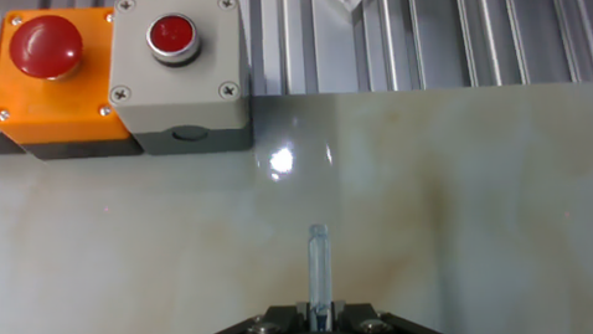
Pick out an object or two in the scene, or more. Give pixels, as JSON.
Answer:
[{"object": "thin clear rod", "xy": [316, 266]}]

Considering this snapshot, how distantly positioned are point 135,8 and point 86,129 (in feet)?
0.261

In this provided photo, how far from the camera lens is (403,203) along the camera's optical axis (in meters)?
0.388

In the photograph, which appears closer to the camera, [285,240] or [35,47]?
[35,47]

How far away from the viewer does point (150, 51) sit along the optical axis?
0.322m

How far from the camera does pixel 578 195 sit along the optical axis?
389 mm

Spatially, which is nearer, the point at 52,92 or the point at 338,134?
the point at 52,92

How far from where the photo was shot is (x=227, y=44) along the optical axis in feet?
1.096

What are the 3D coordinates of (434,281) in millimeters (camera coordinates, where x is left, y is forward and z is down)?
(-93, 371, 76)

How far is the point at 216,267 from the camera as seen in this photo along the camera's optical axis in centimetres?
37.5

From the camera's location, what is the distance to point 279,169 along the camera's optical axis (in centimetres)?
39.6

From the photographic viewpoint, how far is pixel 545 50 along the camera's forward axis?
0.427m

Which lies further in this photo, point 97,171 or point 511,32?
point 511,32

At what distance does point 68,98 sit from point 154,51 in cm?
6.4

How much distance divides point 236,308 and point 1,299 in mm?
147

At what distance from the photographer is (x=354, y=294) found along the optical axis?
0.368 metres

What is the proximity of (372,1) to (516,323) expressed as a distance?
0.261m

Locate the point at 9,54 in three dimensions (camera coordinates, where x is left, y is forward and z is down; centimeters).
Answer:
(16.2, 32.7, -6.4)
